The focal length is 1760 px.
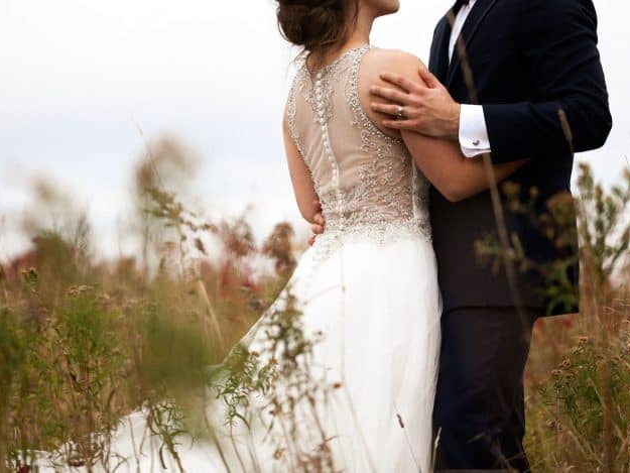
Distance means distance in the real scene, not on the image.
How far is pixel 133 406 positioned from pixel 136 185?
104 cm

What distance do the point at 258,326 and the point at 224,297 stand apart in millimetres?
4977

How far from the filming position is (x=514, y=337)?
19.8 feet

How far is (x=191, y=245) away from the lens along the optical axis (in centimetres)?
696

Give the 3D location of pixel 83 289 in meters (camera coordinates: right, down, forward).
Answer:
(-0.74, 0.17, 5.60)

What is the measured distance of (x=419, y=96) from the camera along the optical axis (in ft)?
19.5

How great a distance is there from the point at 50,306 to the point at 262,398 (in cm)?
127

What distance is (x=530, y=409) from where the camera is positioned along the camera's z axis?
886 centimetres

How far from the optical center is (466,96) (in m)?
6.36

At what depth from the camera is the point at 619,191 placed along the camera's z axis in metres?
3.80

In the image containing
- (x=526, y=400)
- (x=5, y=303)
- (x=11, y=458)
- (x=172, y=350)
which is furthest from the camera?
(x=526, y=400)

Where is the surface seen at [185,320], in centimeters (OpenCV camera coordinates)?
(-34, 22, 459)

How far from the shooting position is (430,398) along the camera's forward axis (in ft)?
20.1

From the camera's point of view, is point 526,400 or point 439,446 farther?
point 526,400

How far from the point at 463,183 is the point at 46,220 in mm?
2323

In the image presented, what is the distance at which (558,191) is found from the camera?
608cm

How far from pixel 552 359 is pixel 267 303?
87.2 inches

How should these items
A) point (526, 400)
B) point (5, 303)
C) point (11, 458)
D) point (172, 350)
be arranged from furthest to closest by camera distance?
point (526, 400), point (5, 303), point (11, 458), point (172, 350)

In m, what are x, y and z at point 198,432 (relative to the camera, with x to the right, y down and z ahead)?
(-0.33, 0.56, 5.03)

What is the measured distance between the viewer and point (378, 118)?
247 inches

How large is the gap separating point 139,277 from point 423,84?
3030 millimetres

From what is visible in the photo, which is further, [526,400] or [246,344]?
[526,400]

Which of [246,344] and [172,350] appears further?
[246,344]
